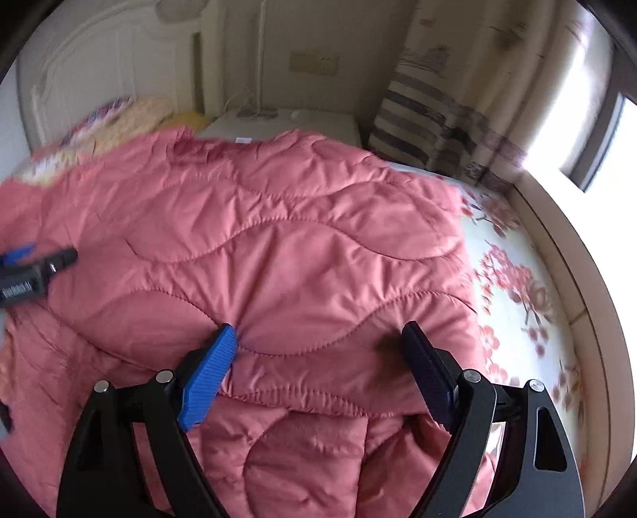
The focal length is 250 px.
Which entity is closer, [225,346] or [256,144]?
[225,346]

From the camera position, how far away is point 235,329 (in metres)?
0.112

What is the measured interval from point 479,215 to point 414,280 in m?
0.200

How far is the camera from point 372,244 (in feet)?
0.453

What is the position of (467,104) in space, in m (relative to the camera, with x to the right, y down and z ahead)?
(0.305, -0.325, 0.359)

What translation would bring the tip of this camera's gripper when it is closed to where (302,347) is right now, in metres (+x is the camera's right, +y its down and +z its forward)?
(-0.009, 0.002, -0.020)

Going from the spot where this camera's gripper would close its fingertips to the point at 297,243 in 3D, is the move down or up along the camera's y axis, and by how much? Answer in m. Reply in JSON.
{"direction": "up", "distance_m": 0.048}

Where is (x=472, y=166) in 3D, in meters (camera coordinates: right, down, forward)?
(0.240, -0.152, 0.311)

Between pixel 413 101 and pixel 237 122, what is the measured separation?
570 millimetres

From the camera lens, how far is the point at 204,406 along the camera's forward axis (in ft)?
0.230

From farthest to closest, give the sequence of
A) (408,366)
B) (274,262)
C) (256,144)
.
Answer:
(256,144)
(274,262)
(408,366)

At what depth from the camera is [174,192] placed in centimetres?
17.5

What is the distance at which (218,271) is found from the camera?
0.427 feet

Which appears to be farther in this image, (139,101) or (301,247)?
(139,101)

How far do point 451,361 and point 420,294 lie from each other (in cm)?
4.7

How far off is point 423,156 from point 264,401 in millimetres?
666

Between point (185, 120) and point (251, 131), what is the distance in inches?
12.90

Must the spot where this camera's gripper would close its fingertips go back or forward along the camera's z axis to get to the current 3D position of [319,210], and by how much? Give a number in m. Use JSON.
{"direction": "forward", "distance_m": 0.025}

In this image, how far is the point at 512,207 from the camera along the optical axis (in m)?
0.284

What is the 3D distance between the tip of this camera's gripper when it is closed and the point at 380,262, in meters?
0.049

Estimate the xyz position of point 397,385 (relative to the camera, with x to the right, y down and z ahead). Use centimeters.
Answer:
(3.6, 5.6, 9.9)

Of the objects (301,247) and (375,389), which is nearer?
(375,389)

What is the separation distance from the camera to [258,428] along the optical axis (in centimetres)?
8.4

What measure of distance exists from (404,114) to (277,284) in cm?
65.2

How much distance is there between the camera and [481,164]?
0.299 meters

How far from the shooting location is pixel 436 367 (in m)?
0.077

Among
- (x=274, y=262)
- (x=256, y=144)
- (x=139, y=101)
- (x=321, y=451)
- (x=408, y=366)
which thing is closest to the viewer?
(x=321, y=451)
